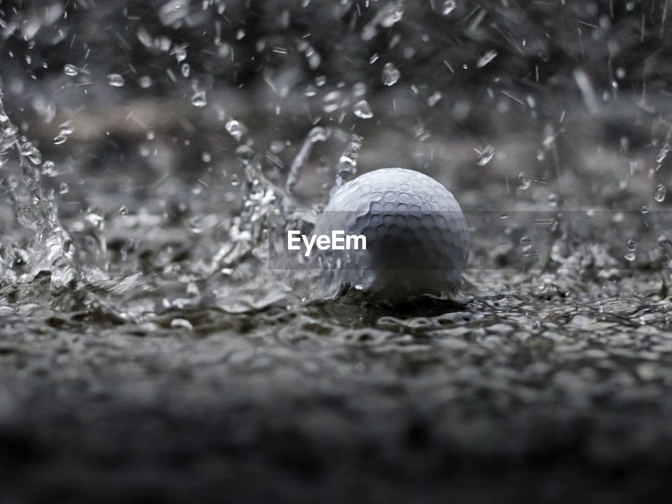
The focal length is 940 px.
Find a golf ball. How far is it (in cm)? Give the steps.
Position in the image: (398, 235)
Edges: (328, 205), (465, 264)
Size in pixels = √((465 - 328)² + (264 - 205)²) = 149 px
True size ≈ 4.2 cm
Depth = focal length · true size / size in pixels = 940 · 4.2 / 149 = 26.5 cm
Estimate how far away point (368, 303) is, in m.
0.264
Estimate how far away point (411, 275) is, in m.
0.260
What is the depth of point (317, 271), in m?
0.279
